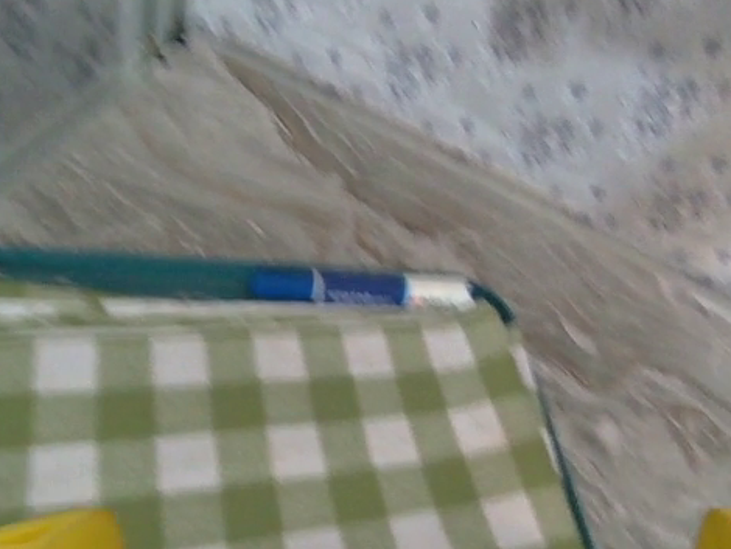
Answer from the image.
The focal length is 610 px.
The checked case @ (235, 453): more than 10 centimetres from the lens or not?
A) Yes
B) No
A
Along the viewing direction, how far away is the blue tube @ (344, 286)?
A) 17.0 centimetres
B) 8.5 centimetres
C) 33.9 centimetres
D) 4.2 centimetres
C
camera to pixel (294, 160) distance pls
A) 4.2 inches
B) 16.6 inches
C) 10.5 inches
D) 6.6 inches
B
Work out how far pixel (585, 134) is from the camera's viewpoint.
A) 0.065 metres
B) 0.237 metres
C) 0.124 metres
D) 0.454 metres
D
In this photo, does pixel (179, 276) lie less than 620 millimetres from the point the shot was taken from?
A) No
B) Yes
B
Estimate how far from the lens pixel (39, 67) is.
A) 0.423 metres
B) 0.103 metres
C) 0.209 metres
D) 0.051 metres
A
